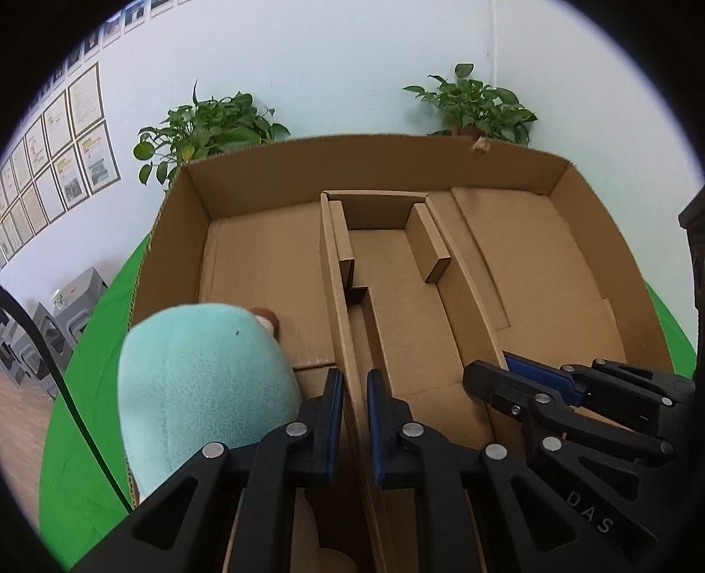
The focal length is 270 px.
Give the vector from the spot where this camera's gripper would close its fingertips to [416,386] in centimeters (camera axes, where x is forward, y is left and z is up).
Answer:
(1.7, -3.5, -1.2)

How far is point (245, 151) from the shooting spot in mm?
199

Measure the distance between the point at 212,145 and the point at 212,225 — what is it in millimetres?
570

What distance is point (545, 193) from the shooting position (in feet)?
0.98

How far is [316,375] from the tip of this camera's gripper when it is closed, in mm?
49

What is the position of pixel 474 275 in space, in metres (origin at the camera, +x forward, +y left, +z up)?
(0.232, -0.111, 0.028)

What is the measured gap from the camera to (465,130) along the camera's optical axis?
728 mm

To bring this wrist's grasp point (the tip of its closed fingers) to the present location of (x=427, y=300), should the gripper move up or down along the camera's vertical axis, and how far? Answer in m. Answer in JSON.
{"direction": "up", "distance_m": 0.038}

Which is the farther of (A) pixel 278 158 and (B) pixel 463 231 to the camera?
(B) pixel 463 231

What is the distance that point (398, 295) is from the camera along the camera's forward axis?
174mm

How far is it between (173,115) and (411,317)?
38.68 inches

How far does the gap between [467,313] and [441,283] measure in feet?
0.10

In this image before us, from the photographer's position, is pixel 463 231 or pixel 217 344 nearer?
pixel 217 344

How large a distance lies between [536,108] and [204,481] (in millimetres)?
1097

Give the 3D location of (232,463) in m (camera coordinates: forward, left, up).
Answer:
(0.063, 0.035, -0.046)

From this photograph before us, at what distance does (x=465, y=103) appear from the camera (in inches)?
26.10

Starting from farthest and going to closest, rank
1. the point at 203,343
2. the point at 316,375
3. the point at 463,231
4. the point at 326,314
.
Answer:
the point at 463,231 > the point at 326,314 > the point at 316,375 > the point at 203,343

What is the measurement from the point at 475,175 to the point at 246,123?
722 mm

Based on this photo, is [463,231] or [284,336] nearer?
[284,336]

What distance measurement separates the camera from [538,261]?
0.24 meters

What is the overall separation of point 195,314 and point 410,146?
0.24 meters

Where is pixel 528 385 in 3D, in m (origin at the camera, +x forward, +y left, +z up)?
(0.093, -0.073, -0.034)

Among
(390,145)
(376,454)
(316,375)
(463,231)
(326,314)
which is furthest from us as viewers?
(463,231)

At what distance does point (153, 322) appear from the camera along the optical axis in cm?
9.0

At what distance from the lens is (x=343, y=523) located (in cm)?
12.3

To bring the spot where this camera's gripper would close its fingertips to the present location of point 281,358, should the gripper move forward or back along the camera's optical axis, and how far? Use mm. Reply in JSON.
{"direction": "back", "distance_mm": 20}

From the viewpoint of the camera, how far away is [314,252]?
22.1 centimetres
